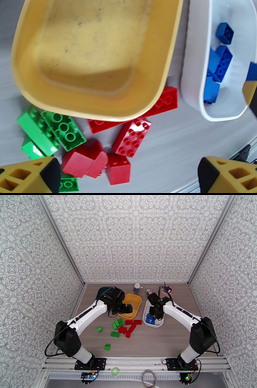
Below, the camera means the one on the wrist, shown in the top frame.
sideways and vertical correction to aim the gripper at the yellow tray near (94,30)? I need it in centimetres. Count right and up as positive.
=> (-4.0, 5.4)
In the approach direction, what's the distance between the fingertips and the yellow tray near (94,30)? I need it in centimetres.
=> 16.3
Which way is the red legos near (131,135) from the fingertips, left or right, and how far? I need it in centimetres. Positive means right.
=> 0.9
